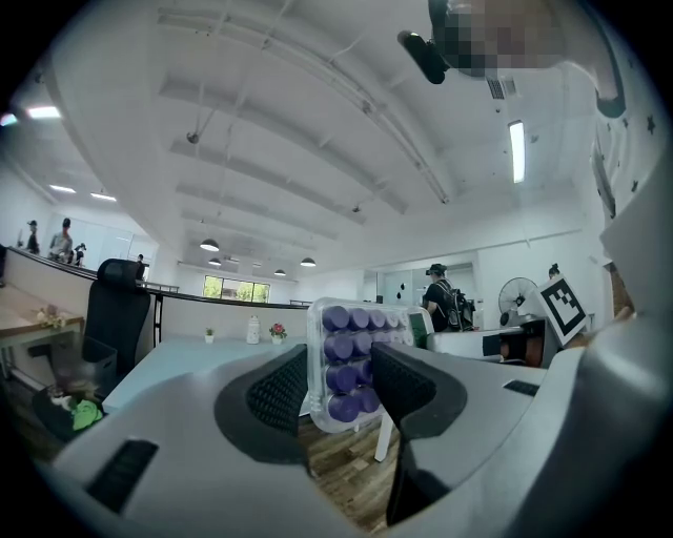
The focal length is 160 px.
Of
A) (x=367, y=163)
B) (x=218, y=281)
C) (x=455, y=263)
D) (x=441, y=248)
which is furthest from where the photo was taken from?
(x=218, y=281)

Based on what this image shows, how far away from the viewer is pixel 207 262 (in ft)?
16.787

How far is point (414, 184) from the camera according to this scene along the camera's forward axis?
3.144 m

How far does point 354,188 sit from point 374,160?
100.3cm

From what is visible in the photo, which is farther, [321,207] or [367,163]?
[321,207]

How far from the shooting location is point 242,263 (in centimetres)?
537.7

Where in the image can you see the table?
(180,363)

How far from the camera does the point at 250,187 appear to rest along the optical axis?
11.462 feet

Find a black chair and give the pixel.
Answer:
(110, 315)

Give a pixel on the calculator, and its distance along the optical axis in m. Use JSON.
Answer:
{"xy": [351, 363], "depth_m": 0.100}

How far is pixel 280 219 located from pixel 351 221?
228.6 centimetres

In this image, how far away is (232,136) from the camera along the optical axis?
6.784 feet

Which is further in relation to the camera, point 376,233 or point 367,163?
point 376,233

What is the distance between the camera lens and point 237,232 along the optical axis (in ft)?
16.223

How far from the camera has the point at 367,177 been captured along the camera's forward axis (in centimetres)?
317.8

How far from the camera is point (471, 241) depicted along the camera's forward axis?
2810mm

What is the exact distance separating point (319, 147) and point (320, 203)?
69.03 inches

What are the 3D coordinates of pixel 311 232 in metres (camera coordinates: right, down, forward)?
(-0.896, -1.193, 5.483)

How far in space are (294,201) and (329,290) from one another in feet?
10.551

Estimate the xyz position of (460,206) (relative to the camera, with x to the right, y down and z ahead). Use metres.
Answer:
(2.909, -1.426, 3.080)
